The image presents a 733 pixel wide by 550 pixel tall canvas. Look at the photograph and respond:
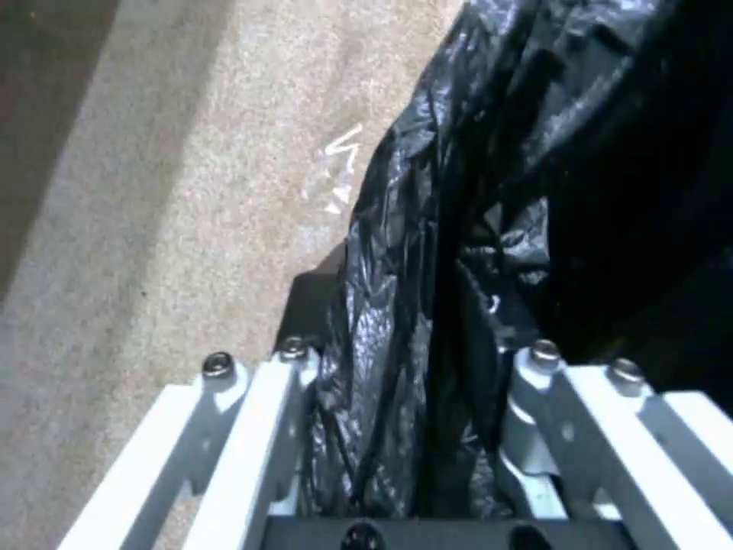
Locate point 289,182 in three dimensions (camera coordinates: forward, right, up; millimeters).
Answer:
(356, -74, 65)

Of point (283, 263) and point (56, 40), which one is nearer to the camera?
point (283, 263)

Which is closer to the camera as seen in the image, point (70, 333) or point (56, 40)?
point (70, 333)

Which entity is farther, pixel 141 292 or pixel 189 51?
pixel 189 51

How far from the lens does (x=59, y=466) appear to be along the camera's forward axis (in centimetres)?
30.9

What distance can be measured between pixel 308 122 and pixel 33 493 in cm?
33.8

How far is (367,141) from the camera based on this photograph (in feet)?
1.186

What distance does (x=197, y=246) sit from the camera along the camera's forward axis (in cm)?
34.8

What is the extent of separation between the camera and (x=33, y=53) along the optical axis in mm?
413

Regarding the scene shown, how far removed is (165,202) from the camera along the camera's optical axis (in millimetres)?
360

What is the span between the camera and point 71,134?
1.266 feet

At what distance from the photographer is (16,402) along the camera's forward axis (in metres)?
0.325

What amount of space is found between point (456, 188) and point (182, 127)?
35.2 cm

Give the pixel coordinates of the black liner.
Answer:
(428,305)

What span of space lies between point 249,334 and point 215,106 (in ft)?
0.607

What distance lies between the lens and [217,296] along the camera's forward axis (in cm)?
33.6

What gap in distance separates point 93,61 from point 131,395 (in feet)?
0.934

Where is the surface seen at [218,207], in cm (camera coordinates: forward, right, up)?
(35.5, -14.1, 4.8)
